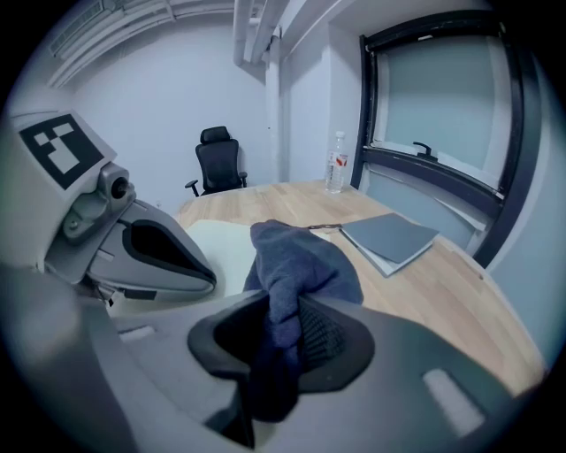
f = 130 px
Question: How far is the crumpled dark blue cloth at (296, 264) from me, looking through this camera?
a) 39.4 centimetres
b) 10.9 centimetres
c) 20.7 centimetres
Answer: b)

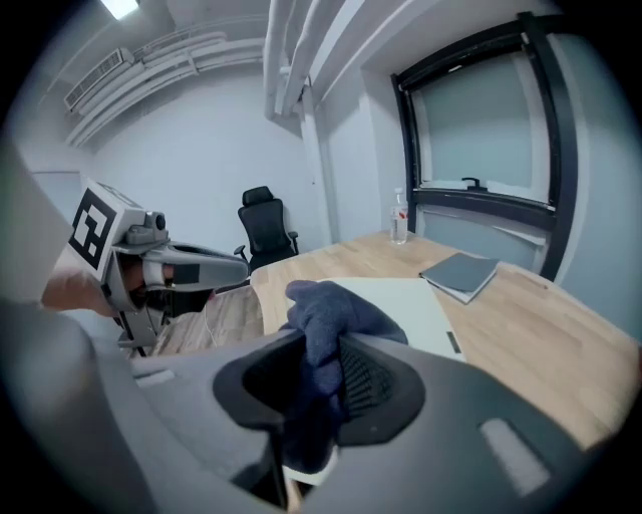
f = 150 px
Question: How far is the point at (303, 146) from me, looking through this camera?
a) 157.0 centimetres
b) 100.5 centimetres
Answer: a)

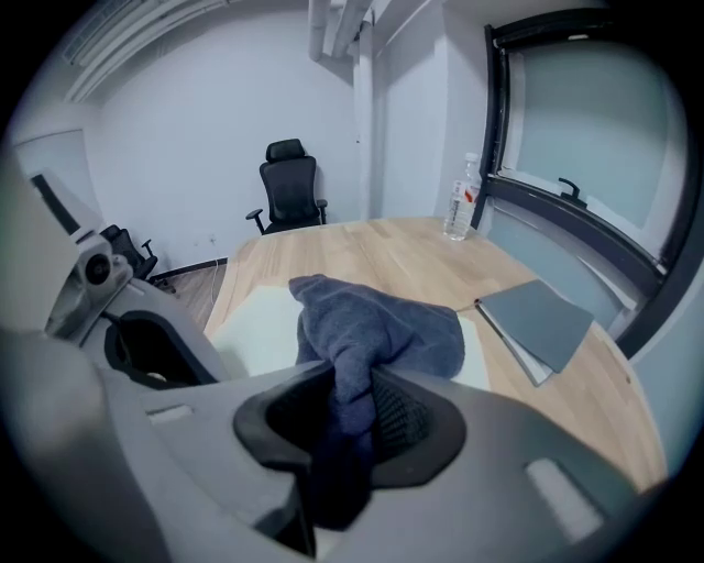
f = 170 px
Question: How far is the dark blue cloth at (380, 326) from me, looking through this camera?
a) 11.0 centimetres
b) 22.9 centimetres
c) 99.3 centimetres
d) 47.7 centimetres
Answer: a)

